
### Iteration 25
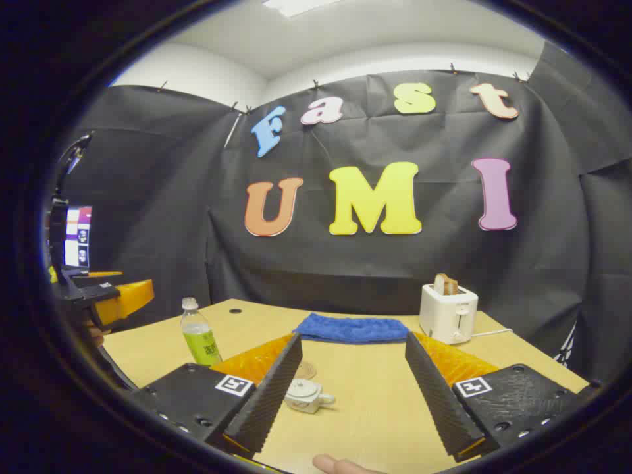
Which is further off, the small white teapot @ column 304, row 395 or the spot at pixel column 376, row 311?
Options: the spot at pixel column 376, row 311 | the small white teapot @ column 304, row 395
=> the spot at pixel column 376, row 311
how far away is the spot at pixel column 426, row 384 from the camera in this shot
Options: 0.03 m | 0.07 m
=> 0.07 m

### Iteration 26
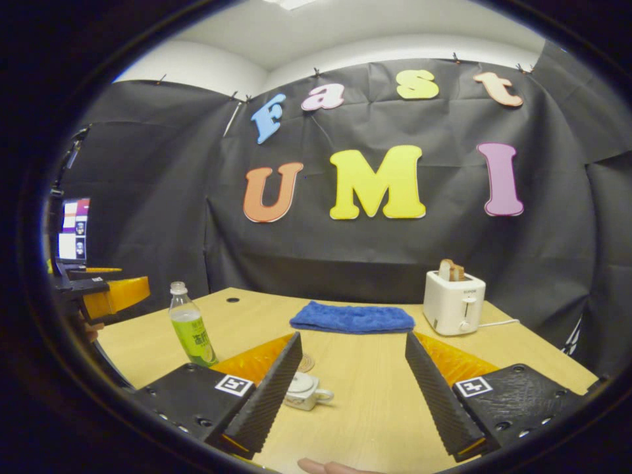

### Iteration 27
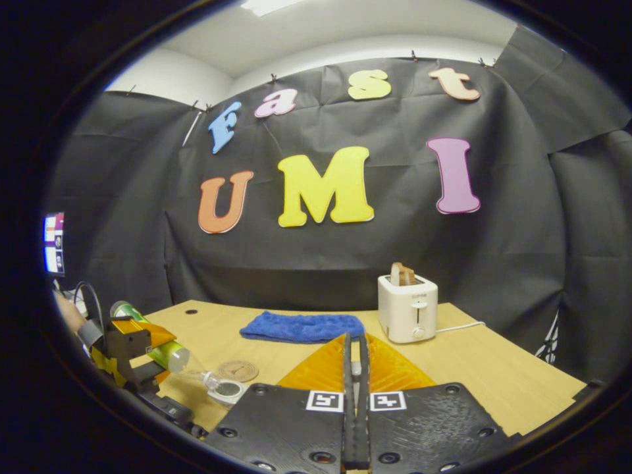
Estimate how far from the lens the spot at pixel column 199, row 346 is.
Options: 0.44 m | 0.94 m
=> 0.44 m
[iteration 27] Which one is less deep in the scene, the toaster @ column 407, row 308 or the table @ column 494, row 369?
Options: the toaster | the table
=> the table

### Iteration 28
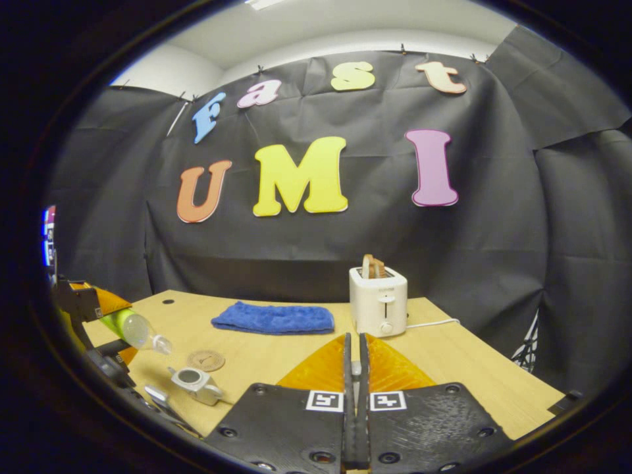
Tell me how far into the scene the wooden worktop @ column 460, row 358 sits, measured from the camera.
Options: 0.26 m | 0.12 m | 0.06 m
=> 0.26 m
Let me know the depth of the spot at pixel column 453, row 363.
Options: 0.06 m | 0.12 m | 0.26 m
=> 0.26 m
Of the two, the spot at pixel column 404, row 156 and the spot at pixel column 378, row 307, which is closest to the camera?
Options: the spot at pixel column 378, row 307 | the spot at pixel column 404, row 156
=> the spot at pixel column 378, row 307
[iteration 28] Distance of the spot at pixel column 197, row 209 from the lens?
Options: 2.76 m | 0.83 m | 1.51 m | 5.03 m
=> 0.83 m

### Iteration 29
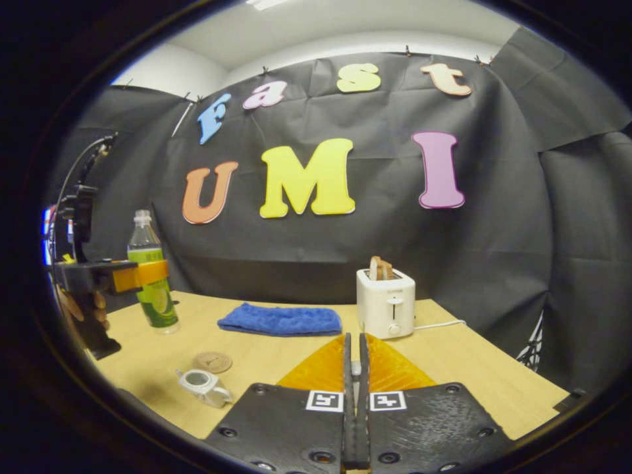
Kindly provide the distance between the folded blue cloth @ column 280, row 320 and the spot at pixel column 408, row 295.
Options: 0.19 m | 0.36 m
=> 0.36 m
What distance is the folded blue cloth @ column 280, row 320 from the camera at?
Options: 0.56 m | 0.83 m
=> 0.56 m
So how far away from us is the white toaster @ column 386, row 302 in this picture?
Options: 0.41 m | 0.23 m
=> 0.41 m
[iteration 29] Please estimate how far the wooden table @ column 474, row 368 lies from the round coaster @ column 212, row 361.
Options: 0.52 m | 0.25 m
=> 0.52 m
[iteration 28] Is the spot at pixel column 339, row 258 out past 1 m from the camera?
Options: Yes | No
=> No
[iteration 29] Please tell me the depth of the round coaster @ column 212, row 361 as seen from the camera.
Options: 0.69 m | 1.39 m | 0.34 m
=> 0.34 m
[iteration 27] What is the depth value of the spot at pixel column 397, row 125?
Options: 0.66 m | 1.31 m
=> 0.66 m
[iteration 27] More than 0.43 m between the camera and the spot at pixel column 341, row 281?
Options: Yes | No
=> Yes
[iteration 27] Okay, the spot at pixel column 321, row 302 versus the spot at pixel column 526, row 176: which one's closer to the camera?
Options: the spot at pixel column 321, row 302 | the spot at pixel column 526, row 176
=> the spot at pixel column 526, row 176
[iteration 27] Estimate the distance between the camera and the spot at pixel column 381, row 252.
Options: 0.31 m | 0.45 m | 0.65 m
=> 0.65 m
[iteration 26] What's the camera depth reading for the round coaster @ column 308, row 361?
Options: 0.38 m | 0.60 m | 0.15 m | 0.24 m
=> 0.38 m
